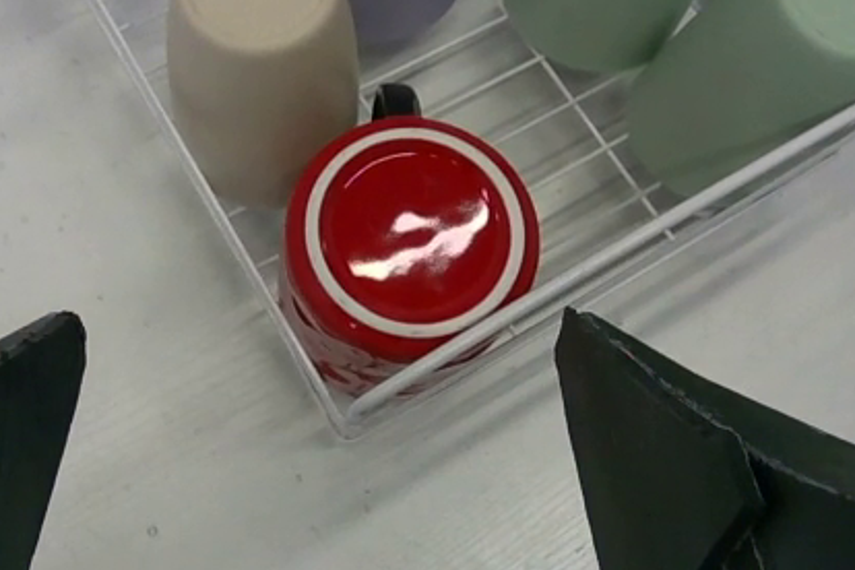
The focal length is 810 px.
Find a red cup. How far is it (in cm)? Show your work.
Position in the image: (407, 238)
Endpoints: (337, 138), (457, 336)
Apparent size = sqrt((457 - 337)^2 + (336 - 138)^2) = 232 px
Actual size ≈ 7.5 cm
Depth = focal length * actual size / apparent size = 810 * 7.5 / 232 = 26.2 cm
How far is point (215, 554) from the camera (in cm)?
34.0
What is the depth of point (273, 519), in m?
0.347
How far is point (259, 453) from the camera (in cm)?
35.5
